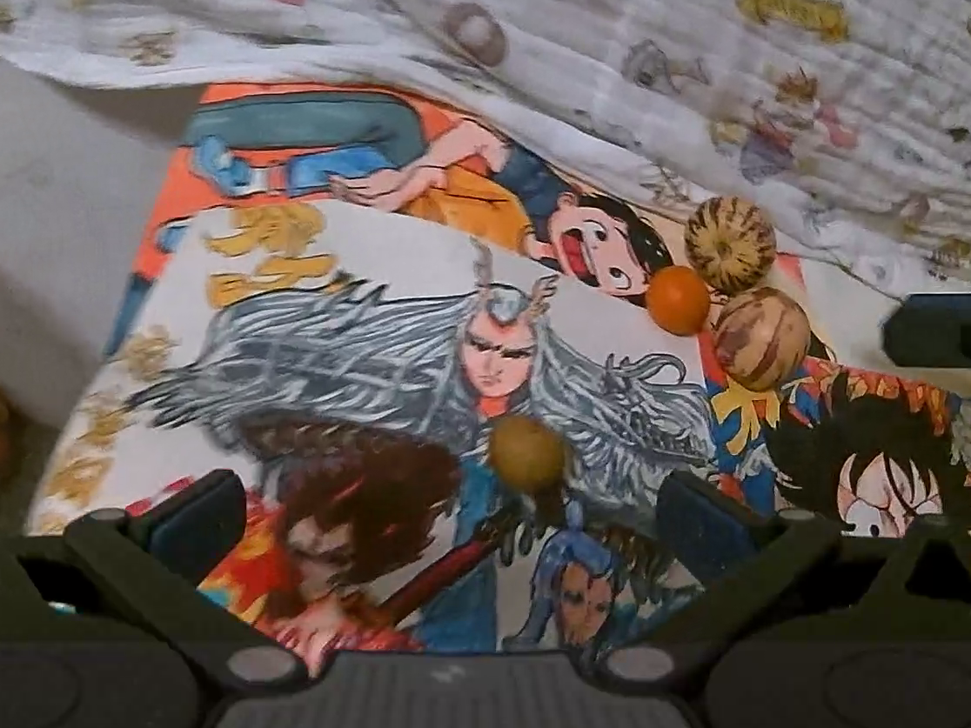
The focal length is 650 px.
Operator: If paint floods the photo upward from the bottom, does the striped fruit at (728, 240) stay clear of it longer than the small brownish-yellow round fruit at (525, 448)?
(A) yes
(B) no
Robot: (A)
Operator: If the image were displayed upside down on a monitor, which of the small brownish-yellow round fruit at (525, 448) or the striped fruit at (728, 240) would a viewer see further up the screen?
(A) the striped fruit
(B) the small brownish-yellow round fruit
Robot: (B)
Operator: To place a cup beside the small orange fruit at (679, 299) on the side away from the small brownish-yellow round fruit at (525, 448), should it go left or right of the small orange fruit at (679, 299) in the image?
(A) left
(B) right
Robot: (B)
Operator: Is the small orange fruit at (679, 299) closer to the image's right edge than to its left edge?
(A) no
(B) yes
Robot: (B)
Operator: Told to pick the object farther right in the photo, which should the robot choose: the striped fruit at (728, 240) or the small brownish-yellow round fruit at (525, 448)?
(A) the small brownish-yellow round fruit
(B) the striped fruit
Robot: (B)
